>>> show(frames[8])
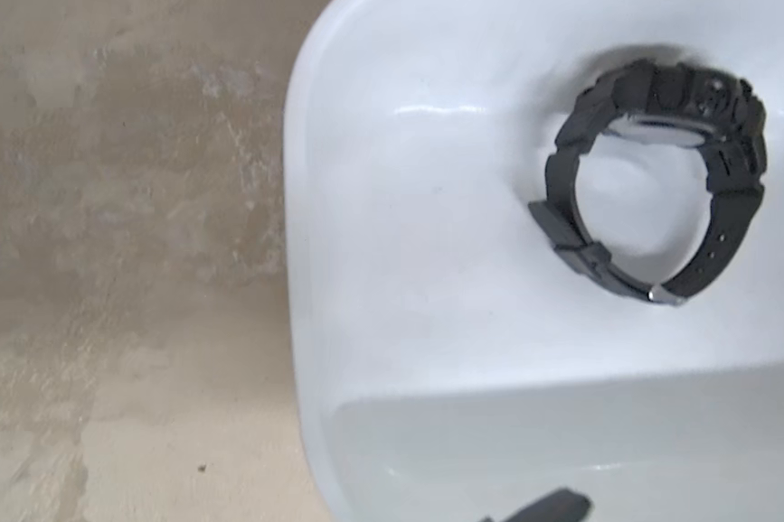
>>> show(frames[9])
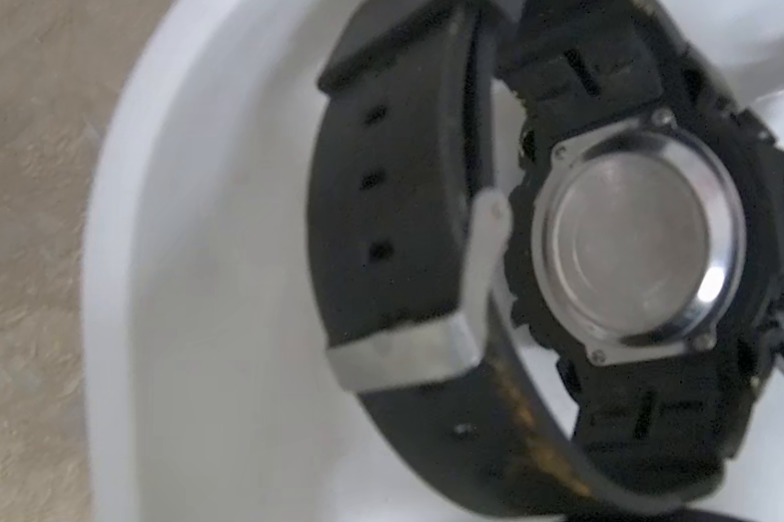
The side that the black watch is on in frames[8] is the right.
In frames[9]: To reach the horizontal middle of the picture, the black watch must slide left.
